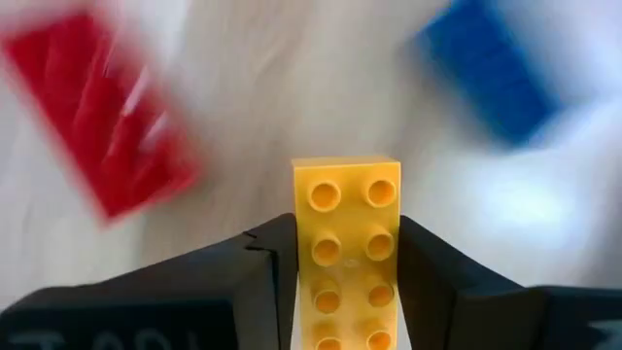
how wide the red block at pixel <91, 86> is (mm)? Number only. 36
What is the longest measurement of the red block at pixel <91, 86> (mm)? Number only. 67
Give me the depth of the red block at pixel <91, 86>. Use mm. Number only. 108
